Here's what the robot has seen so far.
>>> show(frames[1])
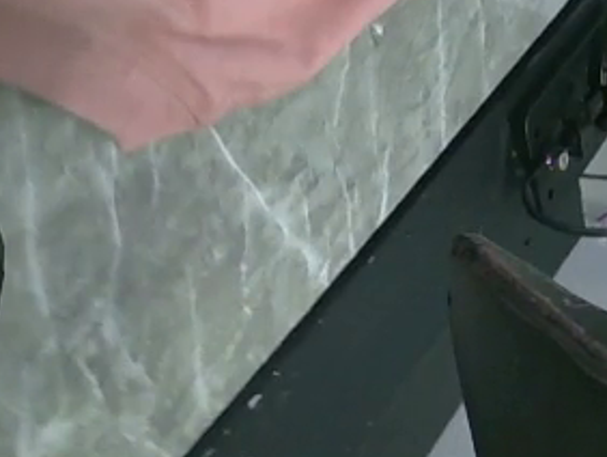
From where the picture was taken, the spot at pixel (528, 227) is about 45.4 cm away.
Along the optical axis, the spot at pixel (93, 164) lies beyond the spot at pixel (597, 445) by 15.6 cm.
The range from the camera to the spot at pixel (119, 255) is 25.8 cm.
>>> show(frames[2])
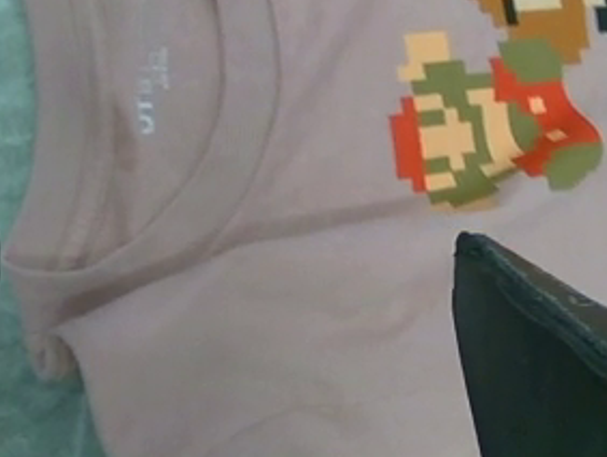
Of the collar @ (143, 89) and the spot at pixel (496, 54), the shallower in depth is the collar @ (143, 89).
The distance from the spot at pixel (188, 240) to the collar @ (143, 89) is 5.9 cm.
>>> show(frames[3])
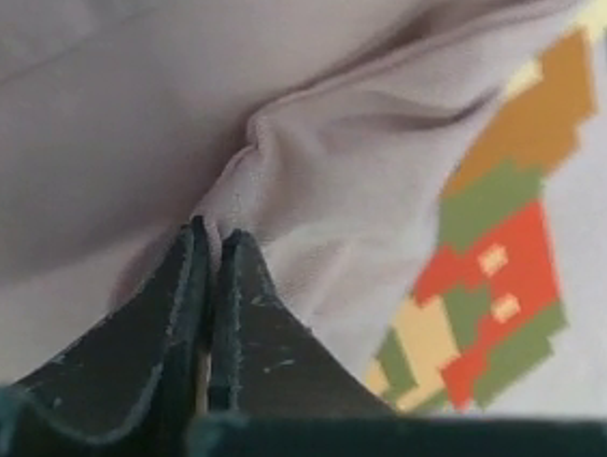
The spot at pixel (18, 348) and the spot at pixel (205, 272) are 4.9 cm apart.
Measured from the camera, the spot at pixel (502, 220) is 21.2 cm away.
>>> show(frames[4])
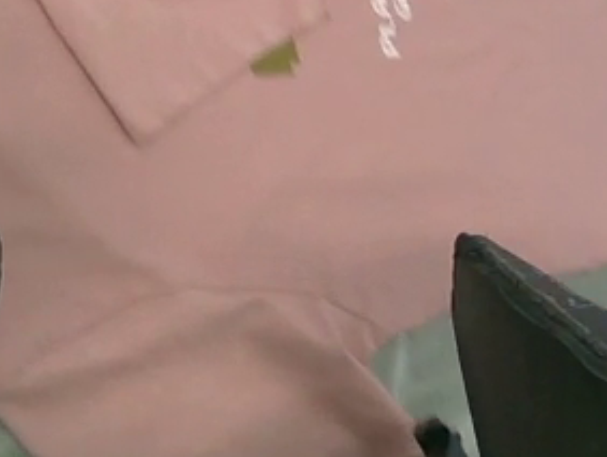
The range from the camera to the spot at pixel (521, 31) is 61.2 cm.
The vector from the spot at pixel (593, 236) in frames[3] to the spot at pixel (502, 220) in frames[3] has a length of 3.9 cm.
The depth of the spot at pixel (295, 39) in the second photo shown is 33.7 cm.
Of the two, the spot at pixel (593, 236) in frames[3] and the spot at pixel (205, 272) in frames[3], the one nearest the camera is the spot at pixel (205, 272) in frames[3].
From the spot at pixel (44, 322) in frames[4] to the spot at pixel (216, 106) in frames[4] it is 13.8 cm.
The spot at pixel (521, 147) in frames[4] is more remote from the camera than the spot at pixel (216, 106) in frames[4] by 16.7 cm.
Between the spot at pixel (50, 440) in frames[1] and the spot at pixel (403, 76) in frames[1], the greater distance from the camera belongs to the spot at pixel (403, 76) in frames[1].
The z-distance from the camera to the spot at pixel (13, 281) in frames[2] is 29.1 cm.
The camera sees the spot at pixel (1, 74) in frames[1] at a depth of 21.3 cm.
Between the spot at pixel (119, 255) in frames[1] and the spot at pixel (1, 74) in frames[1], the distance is 6.9 cm.
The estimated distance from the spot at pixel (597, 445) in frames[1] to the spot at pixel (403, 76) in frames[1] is 27.8 cm.
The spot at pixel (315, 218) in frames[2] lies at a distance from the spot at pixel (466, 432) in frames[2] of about 11.7 cm.
